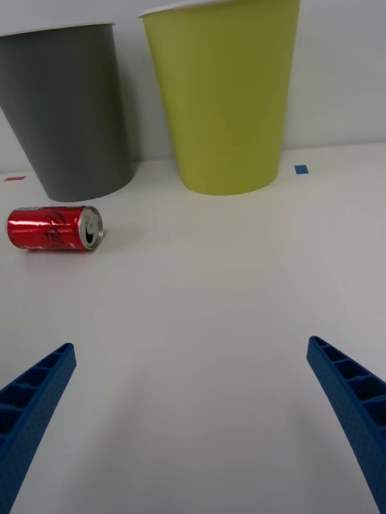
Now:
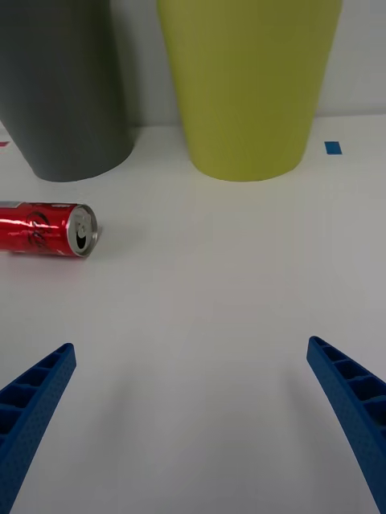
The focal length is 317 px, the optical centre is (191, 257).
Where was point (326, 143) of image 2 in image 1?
[295, 166]
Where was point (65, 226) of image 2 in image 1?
[77, 222]
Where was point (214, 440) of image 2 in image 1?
[199, 368]
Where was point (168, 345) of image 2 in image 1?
[162, 308]
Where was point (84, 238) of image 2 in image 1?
[91, 234]
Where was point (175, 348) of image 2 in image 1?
[168, 309]
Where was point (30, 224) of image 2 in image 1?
[48, 222]
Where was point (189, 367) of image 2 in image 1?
[179, 321]
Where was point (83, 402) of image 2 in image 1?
[90, 349]
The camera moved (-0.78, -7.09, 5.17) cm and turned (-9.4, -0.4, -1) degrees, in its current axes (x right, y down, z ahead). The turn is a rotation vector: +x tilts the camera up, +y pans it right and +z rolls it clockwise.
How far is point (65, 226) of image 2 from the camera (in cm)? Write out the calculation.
Match in image 1: (77, 222)
Lens distortion: small
Corrected for the turn = (77, 222) rotated by (9.4, 0.4, 1) degrees = (77, 166)
Parallax in y = 166 - 226 = -60 px
Pixels from centre = 166 - 257 = -91 px
Depth = (focal length · move down - pixels from centre · move ahead) / parallax = (317 · (-7.09) - (-91) · 5.17) / (-60) = (-2247.53 - (-470.47)) / (-60) = -1777.06 / (-60) = 29.6 cm
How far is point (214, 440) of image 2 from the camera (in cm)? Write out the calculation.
Match in image 1: (199, 368)
Lens distortion: small
Corrected for the turn = (199, 368) rotated by (9.4, 0.4, 1) degrees = (199, 312)
Parallax in y = 312 - 440 = -128 px
Pixels from centre = 312 - 257 = 55 px
Depth = (focal length · move down - pixels from centre · move ahead) / parallax = (317 · (-7.09) - 55 · 5.17) / (-128) = (-2247.53 - 284.35) / (-128) = -2531.88 / (-128) = 19.8 cm
